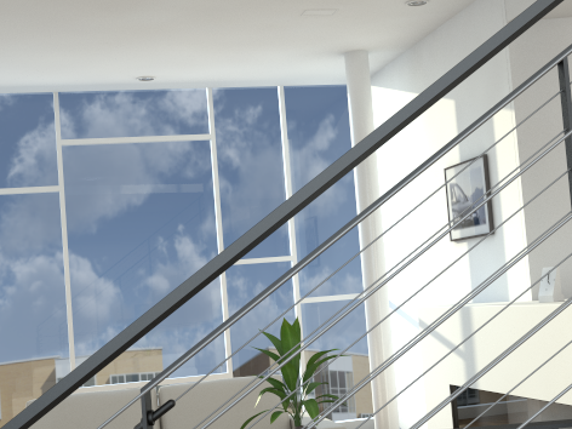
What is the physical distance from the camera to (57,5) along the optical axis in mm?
5111

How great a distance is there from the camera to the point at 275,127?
7429 millimetres

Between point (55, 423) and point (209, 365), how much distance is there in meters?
2.06

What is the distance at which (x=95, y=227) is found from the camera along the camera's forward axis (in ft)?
23.3

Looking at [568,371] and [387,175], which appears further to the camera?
[387,175]

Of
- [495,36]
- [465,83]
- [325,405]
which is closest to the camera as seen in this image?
[495,36]

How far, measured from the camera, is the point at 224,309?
7.21 m

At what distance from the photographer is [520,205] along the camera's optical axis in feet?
16.9

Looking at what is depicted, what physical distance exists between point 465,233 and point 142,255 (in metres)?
2.37

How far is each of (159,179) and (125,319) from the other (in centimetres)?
95

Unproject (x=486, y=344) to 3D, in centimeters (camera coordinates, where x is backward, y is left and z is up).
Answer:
(-486, -92, -59)

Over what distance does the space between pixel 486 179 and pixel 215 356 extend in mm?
2551

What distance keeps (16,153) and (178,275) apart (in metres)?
1.31

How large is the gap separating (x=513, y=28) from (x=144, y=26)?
15.9ft

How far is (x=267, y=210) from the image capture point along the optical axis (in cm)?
737

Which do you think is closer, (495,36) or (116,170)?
(495,36)

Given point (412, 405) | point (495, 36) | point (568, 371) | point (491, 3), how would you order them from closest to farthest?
point (495, 36), point (568, 371), point (491, 3), point (412, 405)

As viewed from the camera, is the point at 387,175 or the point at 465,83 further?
the point at 387,175

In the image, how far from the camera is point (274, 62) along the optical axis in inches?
262

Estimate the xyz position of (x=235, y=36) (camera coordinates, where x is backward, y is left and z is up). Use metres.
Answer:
(-5.95, 0.27, 0.98)

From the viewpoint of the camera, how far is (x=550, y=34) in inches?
203

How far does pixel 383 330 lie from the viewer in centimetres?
636

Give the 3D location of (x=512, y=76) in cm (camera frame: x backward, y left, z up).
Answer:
(-515, -110, 67)
